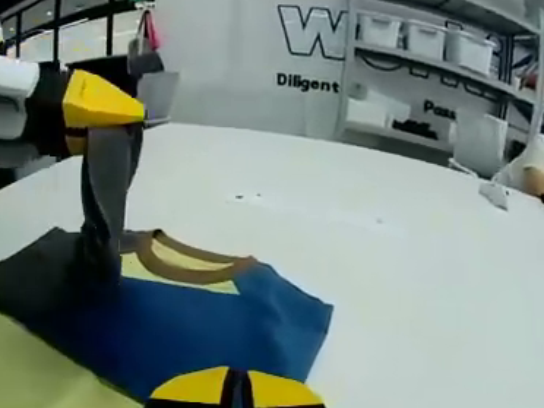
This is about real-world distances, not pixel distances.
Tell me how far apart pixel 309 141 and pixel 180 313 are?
817 millimetres

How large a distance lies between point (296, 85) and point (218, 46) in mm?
728

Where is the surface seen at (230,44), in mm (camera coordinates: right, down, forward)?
(-301, -1314, 2279)

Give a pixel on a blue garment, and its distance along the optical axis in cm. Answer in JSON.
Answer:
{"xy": [184, 325], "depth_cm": 22.8}

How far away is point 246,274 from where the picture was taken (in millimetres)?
304

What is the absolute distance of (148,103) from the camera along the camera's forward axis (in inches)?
82.41

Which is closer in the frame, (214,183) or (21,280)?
(21,280)

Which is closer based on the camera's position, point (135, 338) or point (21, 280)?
point (135, 338)

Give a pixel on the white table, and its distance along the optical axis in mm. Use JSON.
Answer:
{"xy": [448, 288], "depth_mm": 322}

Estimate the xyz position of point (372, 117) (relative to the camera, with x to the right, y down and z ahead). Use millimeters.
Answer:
(681, -581, 1951)

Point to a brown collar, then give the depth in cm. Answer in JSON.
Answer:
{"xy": [184, 259], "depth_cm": 31.7}

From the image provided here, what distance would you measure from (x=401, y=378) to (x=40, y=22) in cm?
513.0

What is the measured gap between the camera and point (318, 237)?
40.3cm

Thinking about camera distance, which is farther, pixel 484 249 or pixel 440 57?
pixel 440 57

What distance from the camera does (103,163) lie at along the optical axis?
14.1 centimetres

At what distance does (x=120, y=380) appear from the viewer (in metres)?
0.167

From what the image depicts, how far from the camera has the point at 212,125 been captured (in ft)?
3.810

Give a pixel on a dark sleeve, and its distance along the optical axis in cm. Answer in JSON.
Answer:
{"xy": [108, 193], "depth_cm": 14.6}

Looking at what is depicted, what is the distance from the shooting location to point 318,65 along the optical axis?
2414mm

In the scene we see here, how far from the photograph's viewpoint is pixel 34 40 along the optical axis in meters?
3.034

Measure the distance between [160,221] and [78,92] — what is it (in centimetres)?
28.3
